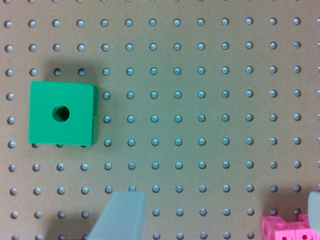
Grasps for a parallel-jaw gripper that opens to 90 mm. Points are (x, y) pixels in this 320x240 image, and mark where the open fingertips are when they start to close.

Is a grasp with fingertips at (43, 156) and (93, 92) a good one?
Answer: No

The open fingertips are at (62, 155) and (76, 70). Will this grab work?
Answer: Yes

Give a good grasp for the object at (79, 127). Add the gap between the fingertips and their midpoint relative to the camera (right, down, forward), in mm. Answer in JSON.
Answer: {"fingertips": [[28, 111], [108, 115]], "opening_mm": 83, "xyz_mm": [-95, -6, 319]}

